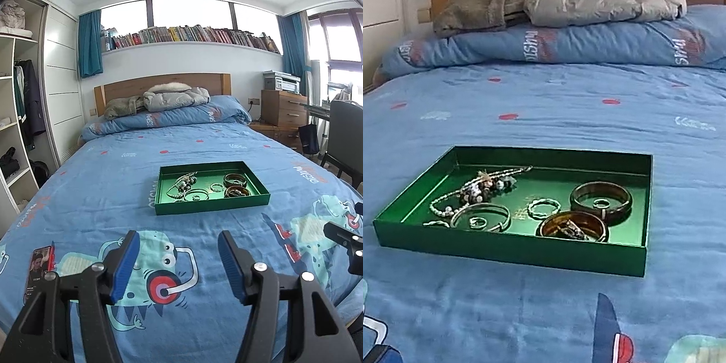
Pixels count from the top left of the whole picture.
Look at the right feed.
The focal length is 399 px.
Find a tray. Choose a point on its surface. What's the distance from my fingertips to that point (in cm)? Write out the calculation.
Where the fingertips would meet: pixel (576, 342), depth ~ 12.9 cm
Tray: pixel (512, 254), depth ~ 38.9 cm
Forward = object depth - fingertip depth = 38.9 - 12.9 = 26.0 cm
Right of the fingertips ~ -6.1 cm
Down from the fingertips ~ -1.5 cm
Straight-line distance = sqrt(forward**2 + right**2 + down**2) = sqrt(26.0**2 + (-6.1)**2 + (-1.5)**2) = 26.7 cm
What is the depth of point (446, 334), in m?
0.32
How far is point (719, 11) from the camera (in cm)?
137.8
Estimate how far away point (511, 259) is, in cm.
39.2
